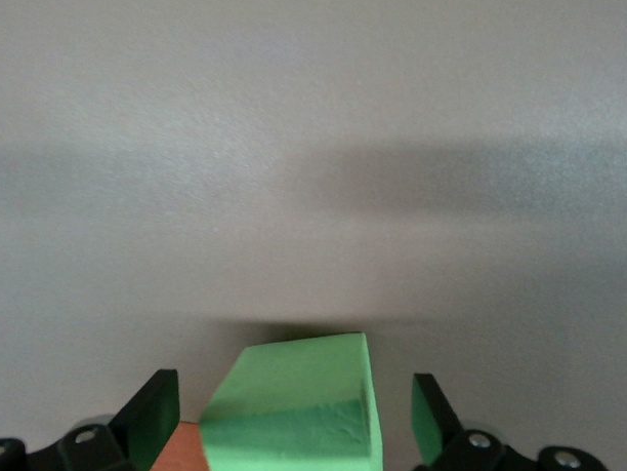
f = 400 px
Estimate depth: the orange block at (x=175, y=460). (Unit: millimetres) 181
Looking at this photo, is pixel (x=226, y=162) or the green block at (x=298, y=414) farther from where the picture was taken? pixel (x=226, y=162)
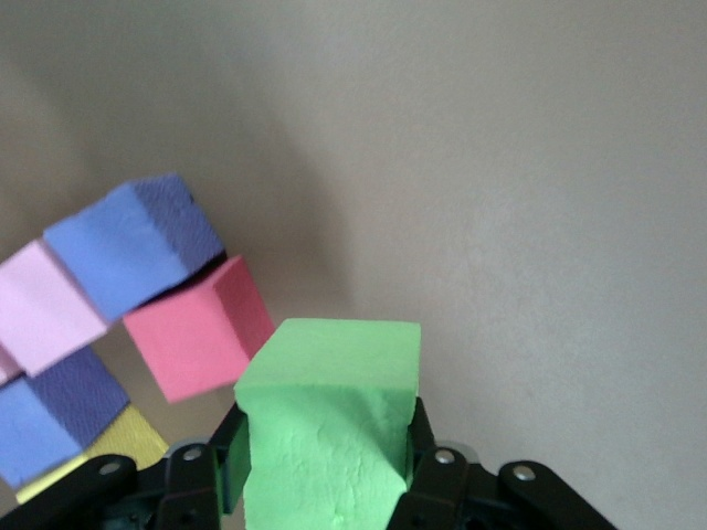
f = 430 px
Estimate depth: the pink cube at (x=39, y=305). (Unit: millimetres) 238
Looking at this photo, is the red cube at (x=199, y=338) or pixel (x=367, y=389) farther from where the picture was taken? red cube at (x=199, y=338)
